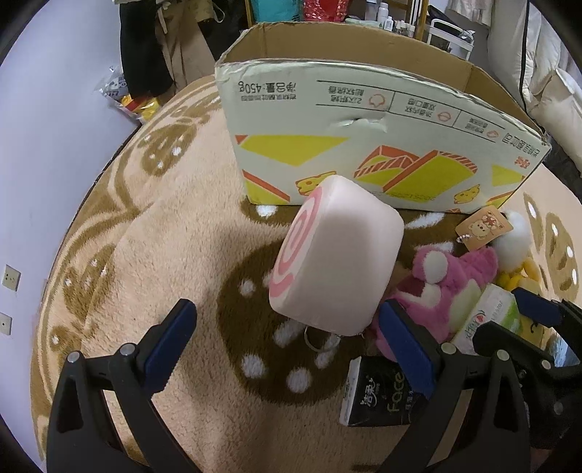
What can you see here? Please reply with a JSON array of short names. ["printed cardboard box", "pale pink faceted object", "spotted tan blanket", "pink plush", "white plush", "black rectangular object", "white and green object", "black gripper fingers", "wall outlets", "hanging clothes"]
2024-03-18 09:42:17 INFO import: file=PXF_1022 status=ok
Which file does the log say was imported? The log says the imported file was PXF_1022.
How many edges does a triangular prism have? Nine edges
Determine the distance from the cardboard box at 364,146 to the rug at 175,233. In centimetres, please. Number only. 15.4
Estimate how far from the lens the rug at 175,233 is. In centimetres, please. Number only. 16.9
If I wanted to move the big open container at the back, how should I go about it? Support it from underneath with both hands so nothing tips out of the open top.
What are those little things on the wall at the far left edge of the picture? Electrical wall outlets or switches
